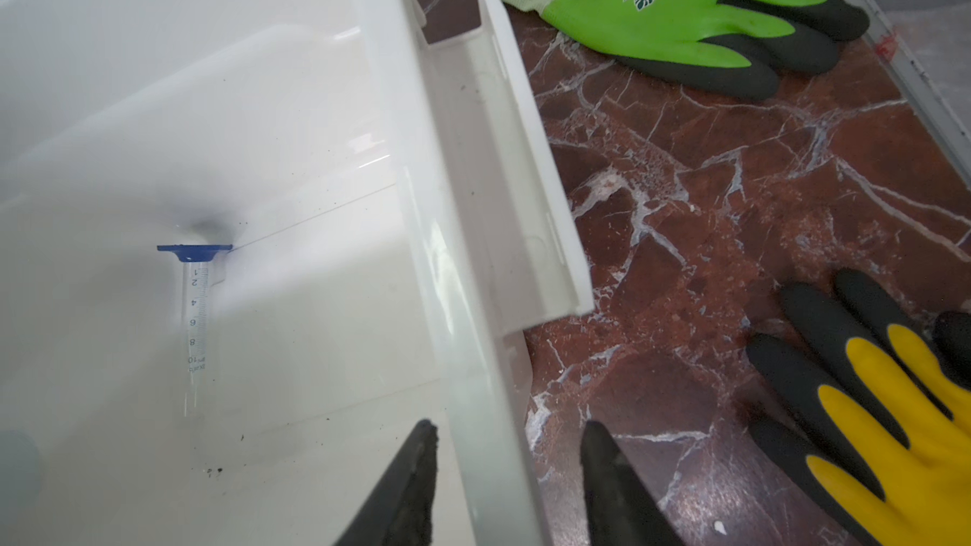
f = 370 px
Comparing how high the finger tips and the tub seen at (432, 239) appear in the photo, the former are lower.
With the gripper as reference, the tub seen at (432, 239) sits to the left.
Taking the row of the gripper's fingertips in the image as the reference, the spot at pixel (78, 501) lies below it.
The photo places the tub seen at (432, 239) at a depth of 8 cm.
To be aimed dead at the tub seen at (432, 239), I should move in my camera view up.
